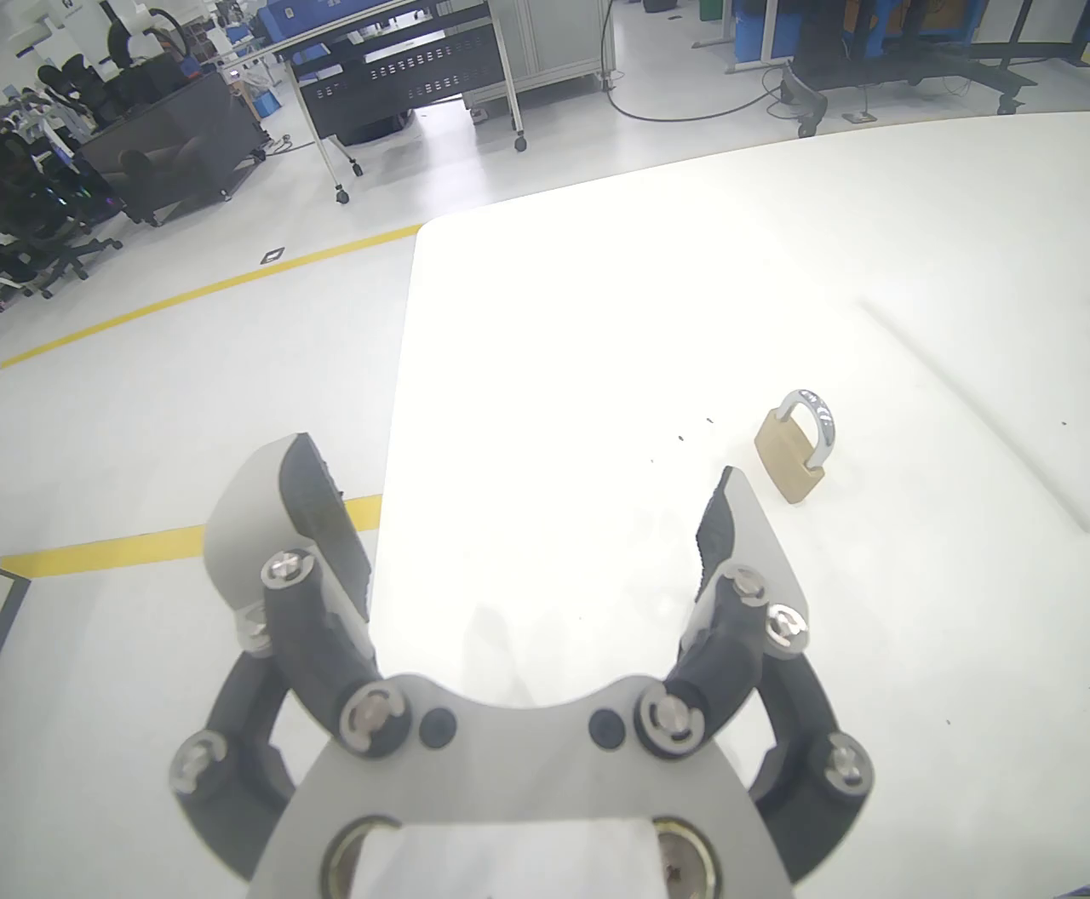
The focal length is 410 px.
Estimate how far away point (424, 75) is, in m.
2.167
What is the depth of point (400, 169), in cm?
256.6
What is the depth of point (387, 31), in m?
2.091
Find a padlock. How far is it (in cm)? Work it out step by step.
Pixel: (794, 455)
Endpoints: (767, 413), (824, 469)
Span in the image = sqrt((824 - 767)^2 + (469 - 413)^2) = 80 px
True span: about 4.3 cm
Depth = focal length * true span / span in the image = 410 * 4.3 / 80 = 22.0 cm
